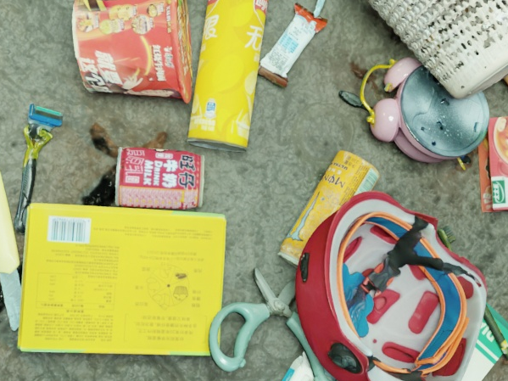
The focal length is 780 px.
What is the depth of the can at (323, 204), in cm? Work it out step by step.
Edge pixels: (360, 156), (292, 265)
Real size parallel to the image plane ~ 15.0 cm
Size in the image = sqrt((360 - 292)**2 + (265 - 156)**2) = 128 px
Distance = focal length * real size / size in the image = 780 * 15.0 / 128 = 91.4 cm
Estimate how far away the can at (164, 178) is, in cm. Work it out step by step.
Edge pixels: (116, 178), (203, 178)
Real size parallel to the image plane ~ 9.8 cm
Size in the image = 203 - 116 = 87 px
Distance = focal length * real size / size in the image = 780 * 9.8 / 87 = 87.9 cm
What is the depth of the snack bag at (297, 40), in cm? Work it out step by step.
Edge pixels: (311, 12), (269, 80)
Real size parallel to the image plane ~ 9.5 cm
Size in the image = sqrt((311 - 269)**2 + (80 - 12)**2) = 80 px
Distance = focal length * real size / size in the image = 780 * 9.5 / 80 = 92.6 cm
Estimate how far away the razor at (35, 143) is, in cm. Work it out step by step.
Edge pixels: (47, 108), (17, 233)
Real size parallel to the image plane ~ 14.2 cm
Size in the image = sqrt((47 - 17)**2 + (233 - 108)**2) = 129 px
Distance = focal length * real size / size in the image = 780 * 14.2 / 129 = 85.9 cm
